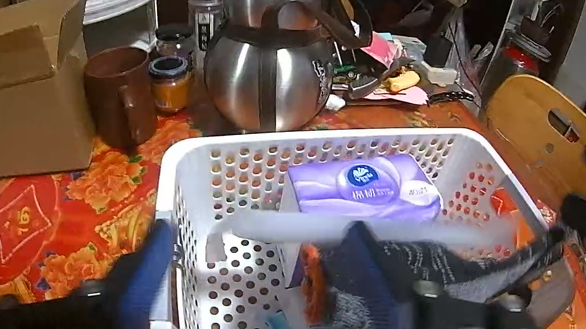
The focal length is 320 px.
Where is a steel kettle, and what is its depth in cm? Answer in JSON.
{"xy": [273, 75], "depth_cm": 33.6}
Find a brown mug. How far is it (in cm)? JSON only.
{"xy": [122, 96], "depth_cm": 33.9}
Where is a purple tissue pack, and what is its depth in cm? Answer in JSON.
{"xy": [365, 190], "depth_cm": 22.5}
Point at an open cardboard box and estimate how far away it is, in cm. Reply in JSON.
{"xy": [7, 91], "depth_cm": 25.0}
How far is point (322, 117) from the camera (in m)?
0.477
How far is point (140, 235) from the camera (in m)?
0.303
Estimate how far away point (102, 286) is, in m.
0.074
